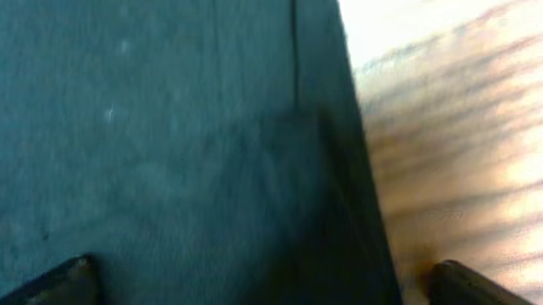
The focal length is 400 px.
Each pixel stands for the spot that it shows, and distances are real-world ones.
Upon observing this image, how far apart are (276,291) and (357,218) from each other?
2.8cm

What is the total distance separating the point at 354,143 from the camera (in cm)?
10.0

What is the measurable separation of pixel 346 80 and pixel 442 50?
24 mm

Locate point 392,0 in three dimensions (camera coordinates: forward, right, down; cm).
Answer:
(9.7, 3.0, -3.8)

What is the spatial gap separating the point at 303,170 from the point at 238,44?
0.036 m

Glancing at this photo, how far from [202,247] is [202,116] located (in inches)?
1.33

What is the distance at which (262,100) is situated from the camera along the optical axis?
9.9cm

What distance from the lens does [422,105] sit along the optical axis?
0.098 metres

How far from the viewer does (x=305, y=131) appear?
0.099 m

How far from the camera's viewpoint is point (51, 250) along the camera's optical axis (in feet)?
0.343

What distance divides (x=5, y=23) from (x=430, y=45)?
113 millimetres

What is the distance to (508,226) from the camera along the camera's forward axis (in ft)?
0.322

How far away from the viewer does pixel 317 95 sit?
9.9 centimetres

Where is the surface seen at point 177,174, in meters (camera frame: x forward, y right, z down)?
(0.102, -0.024, 0.006)

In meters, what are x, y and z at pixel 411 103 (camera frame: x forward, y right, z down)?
(0.098, 0.035, -0.012)

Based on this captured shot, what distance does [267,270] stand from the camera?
0.102m

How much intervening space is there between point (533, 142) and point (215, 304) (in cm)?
8.8

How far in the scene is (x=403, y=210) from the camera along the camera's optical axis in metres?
0.100
